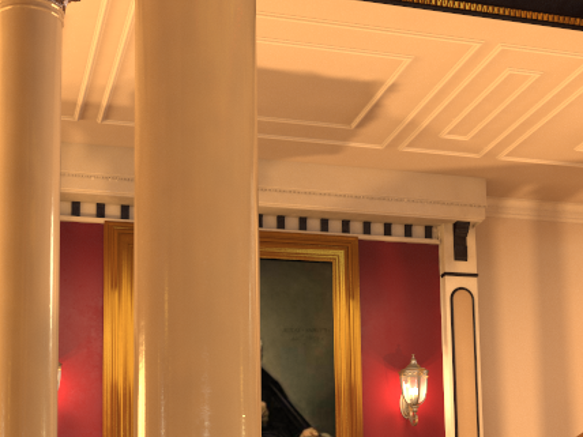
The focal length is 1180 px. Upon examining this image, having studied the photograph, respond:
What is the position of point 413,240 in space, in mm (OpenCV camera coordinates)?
(1280, 227, 12440)

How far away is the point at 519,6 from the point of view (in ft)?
26.9

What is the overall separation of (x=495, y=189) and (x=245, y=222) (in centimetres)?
973

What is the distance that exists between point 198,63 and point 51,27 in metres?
3.60

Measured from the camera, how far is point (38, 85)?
22.0 feet

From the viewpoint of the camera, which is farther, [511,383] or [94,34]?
[511,383]

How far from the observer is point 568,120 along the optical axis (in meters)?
11.0

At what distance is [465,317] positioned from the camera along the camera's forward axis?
40.2 ft

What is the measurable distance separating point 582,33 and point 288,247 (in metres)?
3.93

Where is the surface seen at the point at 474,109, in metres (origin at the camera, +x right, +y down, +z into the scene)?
(1.63, -0.96, 10.73)

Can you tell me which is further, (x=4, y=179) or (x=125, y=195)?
(x=125, y=195)

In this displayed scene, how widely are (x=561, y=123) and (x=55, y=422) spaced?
6.36 metres

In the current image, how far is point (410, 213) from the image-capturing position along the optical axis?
12142mm

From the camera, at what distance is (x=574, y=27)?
327 inches

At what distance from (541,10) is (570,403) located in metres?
5.77

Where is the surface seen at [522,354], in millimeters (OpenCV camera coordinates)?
(2531, 1463, 12684)

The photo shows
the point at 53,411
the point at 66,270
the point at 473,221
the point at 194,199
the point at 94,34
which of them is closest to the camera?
the point at 194,199

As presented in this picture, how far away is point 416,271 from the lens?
12.4 meters

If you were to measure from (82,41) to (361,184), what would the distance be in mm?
3600

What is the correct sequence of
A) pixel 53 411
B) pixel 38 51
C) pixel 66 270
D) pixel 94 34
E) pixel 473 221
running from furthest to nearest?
pixel 473 221 → pixel 66 270 → pixel 94 34 → pixel 38 51 → pixel 53 411

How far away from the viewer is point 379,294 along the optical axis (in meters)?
12.2

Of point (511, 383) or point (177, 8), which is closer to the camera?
point (177, 8)

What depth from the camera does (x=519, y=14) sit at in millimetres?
8186
